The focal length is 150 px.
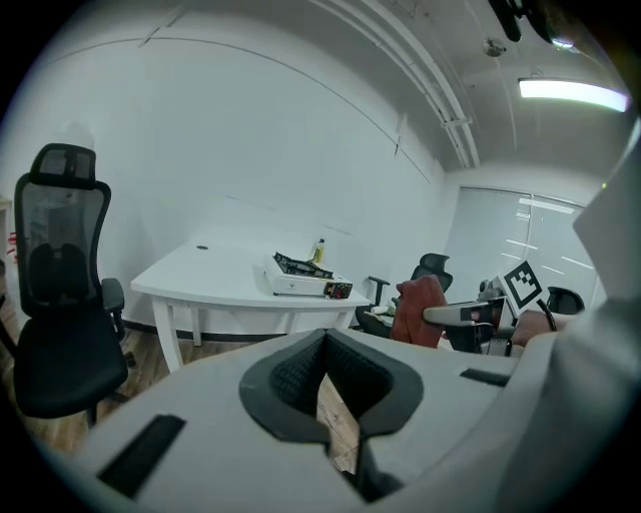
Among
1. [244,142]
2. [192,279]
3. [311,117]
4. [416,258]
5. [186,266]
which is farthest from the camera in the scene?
[416,258]

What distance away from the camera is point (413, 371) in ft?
0.155

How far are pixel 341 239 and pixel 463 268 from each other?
6.386ft

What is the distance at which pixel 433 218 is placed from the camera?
202.5 cm

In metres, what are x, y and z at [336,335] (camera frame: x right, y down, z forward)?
(0.010, 0.054, 0.096)

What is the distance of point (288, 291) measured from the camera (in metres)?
0.507

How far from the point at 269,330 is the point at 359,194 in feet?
4.610

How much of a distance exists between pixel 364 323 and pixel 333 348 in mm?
1244

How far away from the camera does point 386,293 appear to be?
1841mm

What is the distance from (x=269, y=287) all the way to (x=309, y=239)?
0.639 m

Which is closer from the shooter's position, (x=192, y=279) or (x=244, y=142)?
(x=192, y=279)

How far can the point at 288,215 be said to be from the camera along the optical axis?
3.336 feet

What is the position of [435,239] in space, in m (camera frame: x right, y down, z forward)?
(1.793, -0.251, 2.065)

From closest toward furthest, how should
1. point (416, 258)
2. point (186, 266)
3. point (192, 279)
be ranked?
point (192, 279) < point (186, 266) < point (416, 258)

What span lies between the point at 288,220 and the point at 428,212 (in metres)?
2.019

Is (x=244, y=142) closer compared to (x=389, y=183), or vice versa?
(x=244, y=142)

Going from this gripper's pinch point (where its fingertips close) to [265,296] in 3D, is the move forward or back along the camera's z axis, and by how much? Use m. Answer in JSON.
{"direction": "forward", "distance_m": 0.372}

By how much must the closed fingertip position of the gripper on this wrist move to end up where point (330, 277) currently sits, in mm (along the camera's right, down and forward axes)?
(25, 33, 500)

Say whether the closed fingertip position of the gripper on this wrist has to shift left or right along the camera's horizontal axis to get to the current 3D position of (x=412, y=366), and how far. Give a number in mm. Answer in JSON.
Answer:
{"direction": "right", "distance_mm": 31}

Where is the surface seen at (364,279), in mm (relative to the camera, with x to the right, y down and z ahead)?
(447, 247, 1560)

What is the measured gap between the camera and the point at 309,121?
88.1 cm

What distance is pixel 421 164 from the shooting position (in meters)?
1.595

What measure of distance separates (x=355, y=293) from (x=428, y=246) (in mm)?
2078

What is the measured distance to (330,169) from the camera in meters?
1.060

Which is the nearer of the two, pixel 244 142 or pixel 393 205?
pixel 244 142

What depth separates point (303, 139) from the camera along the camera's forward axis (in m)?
0.906

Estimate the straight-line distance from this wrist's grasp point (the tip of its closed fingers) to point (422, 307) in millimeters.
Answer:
201
